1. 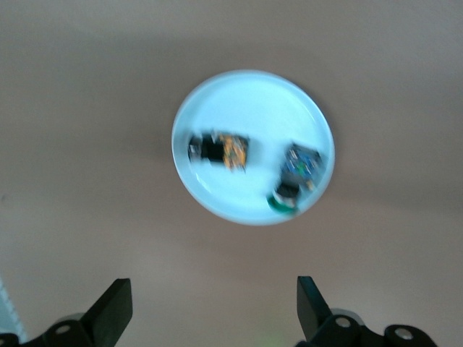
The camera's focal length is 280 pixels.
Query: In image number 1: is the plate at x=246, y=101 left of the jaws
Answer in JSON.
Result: {"result": false}
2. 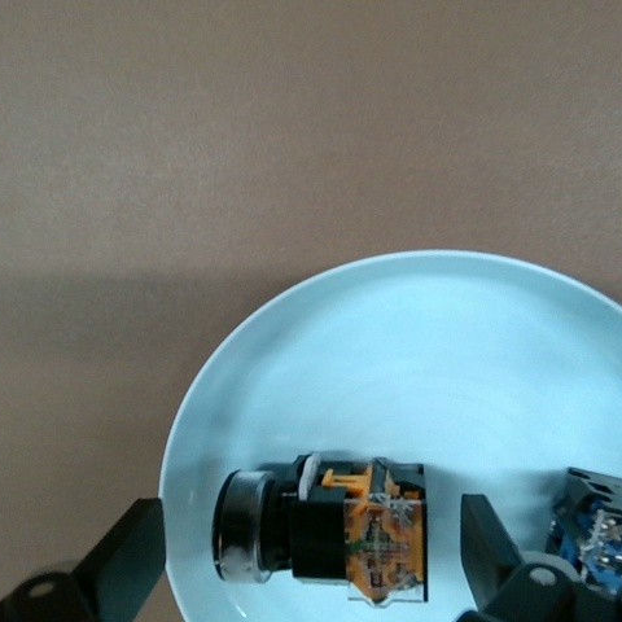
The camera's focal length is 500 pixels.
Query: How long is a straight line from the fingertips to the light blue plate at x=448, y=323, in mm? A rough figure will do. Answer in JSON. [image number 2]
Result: {"result_mm": 74}
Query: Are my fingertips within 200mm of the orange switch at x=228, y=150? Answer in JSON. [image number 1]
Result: {"result": true}
